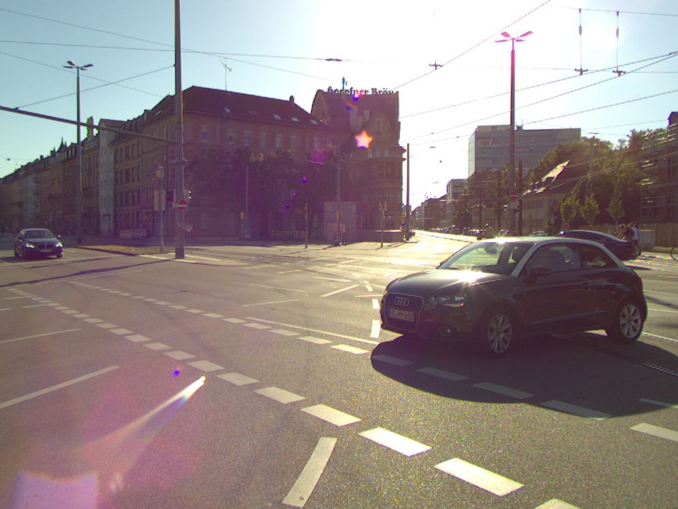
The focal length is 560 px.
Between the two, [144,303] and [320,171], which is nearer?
[144,303]

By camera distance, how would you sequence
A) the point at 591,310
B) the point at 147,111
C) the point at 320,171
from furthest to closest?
the point at 147,111 > the point at 320,171 > the point at 591,310

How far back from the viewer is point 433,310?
7.01 meters

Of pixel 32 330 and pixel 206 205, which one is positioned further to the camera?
pixel 206 205

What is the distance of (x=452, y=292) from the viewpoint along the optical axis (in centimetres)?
707

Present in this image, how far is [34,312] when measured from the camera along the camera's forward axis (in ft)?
31.8

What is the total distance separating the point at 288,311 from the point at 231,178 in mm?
56596

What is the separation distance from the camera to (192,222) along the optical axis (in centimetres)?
6930

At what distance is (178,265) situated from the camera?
801 inches

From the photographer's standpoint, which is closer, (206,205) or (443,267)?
(443,267)

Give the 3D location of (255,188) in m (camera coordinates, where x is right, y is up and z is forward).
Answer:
(-9.78, 7.44, 64.87)

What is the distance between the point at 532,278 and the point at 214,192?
59567 mm

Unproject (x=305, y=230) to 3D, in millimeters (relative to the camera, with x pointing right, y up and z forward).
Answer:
(-4653, 3177, 75954)

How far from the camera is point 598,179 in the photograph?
77.9 metres

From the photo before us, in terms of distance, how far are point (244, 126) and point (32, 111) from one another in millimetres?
53798

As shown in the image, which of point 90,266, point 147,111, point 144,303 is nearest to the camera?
point 144,303

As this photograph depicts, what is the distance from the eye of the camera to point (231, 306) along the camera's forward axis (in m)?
10.6

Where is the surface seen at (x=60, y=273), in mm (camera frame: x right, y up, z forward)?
(-9279, -639, 17820)

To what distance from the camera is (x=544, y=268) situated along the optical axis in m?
7.29

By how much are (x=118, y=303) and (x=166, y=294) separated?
151 centimetres

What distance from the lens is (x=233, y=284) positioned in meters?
14.4

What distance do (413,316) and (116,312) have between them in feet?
18.0

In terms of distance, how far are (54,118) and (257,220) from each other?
53867 mm
